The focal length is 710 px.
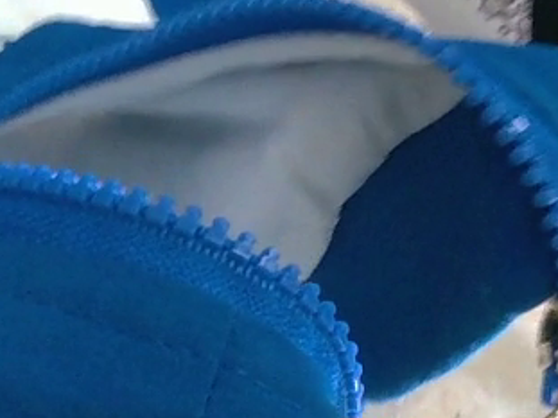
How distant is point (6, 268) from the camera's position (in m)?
0.080

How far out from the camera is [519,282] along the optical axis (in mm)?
110

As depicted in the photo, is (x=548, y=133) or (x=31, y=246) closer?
(x=31, y=246)

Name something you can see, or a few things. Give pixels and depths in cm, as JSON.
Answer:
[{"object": "zipper teeth", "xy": [209, 237], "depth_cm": 7.9}]

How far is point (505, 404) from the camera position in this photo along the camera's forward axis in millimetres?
440

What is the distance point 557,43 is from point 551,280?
0.300 feet

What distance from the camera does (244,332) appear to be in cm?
7.7

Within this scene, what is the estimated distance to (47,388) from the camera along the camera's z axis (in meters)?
0.079

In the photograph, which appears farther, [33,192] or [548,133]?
[548,133]

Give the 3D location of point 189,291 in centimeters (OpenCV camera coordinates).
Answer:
(-1.0, 0.9, 7.8)

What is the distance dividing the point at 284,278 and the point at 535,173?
42 millimetres

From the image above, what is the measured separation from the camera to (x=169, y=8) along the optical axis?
0.475 meters

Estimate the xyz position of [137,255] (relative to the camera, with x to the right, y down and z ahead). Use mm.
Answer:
(-15, 5, 79)

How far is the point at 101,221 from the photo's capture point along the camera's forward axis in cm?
7.9

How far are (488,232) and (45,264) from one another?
6.6cm

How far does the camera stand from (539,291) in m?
0.108

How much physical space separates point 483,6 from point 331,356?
767 mm
